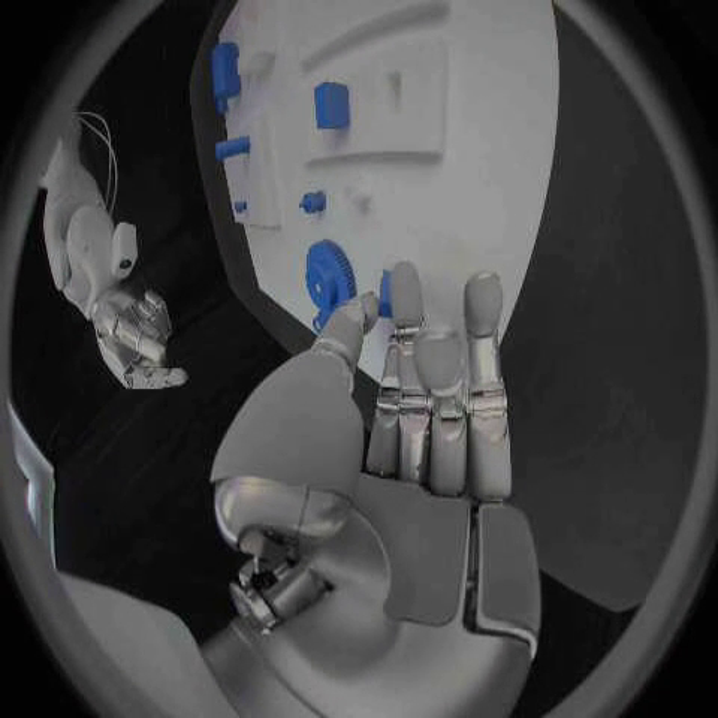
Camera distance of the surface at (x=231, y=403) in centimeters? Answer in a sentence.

Its depth is about 68.0 centimeters.

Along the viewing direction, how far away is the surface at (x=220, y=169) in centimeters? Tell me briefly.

About 28.8 centimeters from the camera.

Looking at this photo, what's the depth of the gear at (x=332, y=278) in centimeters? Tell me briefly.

Approximately 18.3 centimeters.

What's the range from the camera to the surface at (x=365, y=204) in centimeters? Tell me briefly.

13.9 centimeters, roughly.

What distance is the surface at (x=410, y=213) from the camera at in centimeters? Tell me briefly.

Around 12.3 centimeters.

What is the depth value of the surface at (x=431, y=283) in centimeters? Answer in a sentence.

It's 14.0 centimeters away.

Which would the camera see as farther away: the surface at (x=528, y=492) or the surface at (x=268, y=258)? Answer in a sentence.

The surface at (x=268, y=258) is further.

